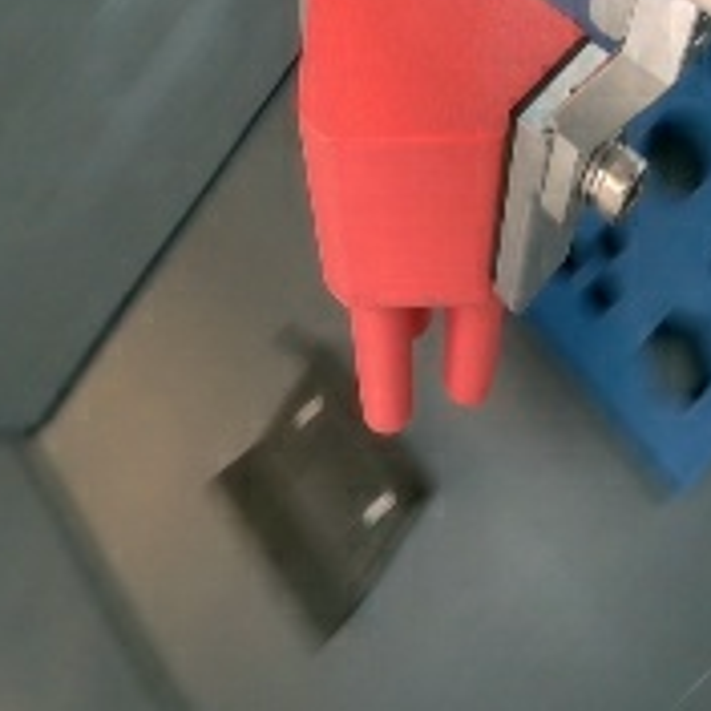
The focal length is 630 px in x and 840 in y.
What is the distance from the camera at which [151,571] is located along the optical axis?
1.700 ft

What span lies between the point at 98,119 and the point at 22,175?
67mm

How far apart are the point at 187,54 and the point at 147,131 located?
2.23 inches

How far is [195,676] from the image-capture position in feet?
1.633

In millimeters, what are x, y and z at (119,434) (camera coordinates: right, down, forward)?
(-195, 48, 541)

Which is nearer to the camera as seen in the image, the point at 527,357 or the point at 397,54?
the point at 397,54

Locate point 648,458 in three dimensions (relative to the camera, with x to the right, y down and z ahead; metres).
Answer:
(0.178, 0.047, 0.374)

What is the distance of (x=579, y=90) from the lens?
0.101 m

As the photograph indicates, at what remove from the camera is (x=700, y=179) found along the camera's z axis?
39.5 cm

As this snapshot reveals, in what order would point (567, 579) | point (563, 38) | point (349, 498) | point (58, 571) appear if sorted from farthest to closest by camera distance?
point (58, 571), point (349, 498), point (567, 579), point (563, 38)

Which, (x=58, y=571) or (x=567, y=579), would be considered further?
(x=58, y=571)

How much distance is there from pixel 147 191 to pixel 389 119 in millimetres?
456

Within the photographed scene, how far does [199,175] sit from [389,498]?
0.256 metres

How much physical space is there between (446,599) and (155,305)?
298mm

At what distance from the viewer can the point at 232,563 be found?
49.8 centimetres

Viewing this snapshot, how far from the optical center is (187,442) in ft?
1.707

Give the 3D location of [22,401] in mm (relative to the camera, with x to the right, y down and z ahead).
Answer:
(-279, 28, 552)

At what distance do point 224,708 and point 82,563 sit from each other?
145 millimetres

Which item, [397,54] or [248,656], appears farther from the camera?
[248,656]

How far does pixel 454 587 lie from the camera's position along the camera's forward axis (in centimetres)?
44.4

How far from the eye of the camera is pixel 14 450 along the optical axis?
0.558 metres

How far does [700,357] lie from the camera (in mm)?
392

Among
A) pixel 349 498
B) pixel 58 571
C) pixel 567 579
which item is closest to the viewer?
pixel 567 579
